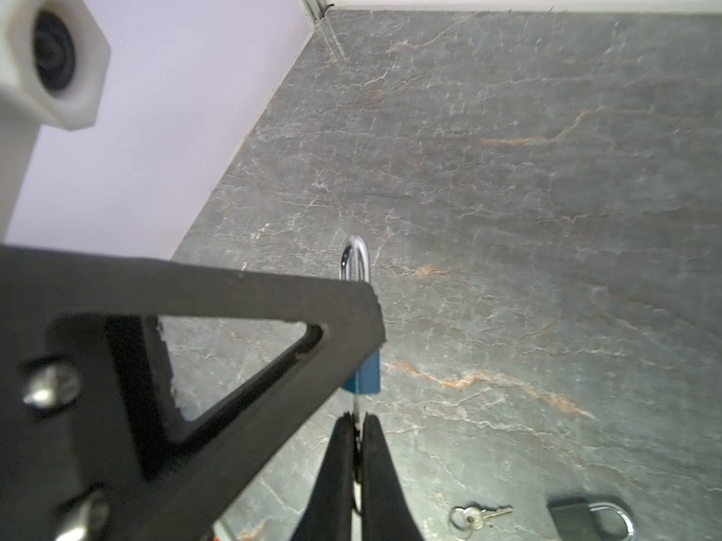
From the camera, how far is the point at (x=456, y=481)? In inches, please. 11.0 in
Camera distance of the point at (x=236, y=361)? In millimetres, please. 410 mm
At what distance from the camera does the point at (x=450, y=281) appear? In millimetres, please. 334 mm
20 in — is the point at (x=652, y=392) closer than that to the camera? yes
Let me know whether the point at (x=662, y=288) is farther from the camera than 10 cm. yes
